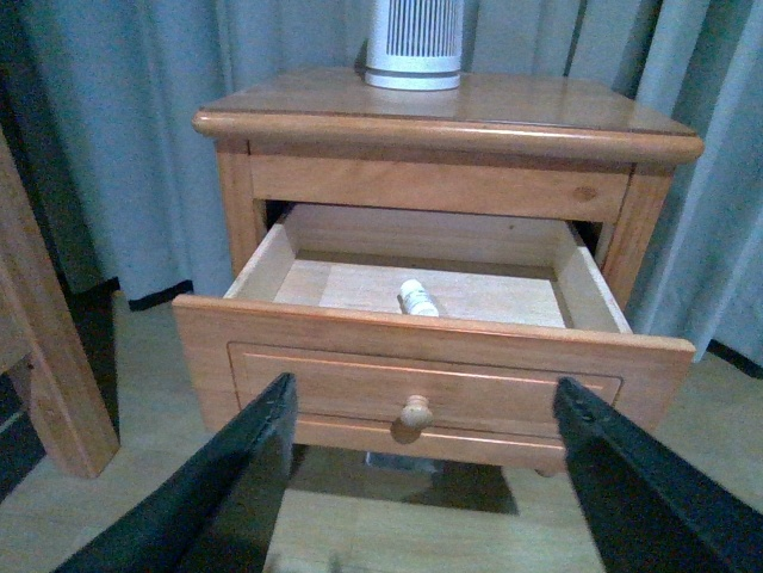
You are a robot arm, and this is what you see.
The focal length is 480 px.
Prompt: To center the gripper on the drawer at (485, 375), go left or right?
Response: Right.

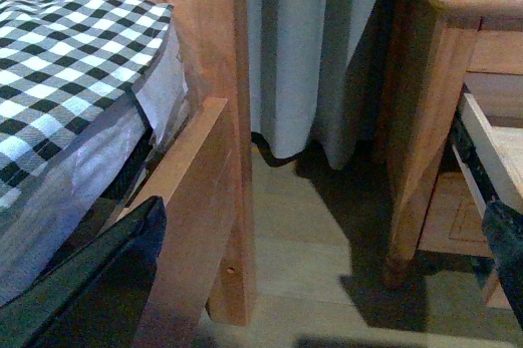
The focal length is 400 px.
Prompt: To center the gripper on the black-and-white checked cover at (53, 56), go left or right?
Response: Left.

